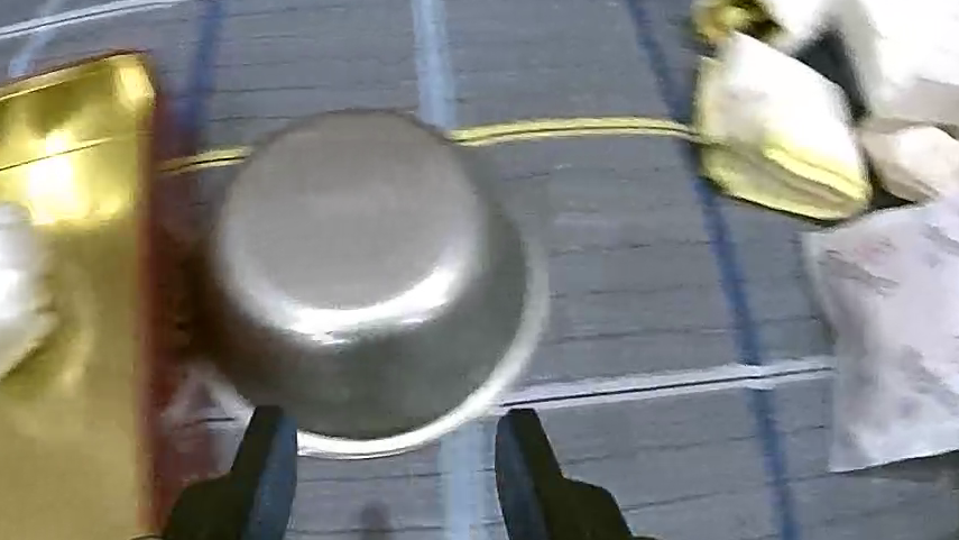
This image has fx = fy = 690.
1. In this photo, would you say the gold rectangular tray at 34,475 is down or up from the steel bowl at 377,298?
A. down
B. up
A. down
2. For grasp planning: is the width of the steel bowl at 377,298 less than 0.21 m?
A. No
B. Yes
B. Yes
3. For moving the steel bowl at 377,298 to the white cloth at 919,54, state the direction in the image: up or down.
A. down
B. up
B. up
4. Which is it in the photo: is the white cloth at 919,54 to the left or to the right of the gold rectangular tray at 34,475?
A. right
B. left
A. right
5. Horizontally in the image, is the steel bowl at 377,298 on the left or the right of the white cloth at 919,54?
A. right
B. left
B. left
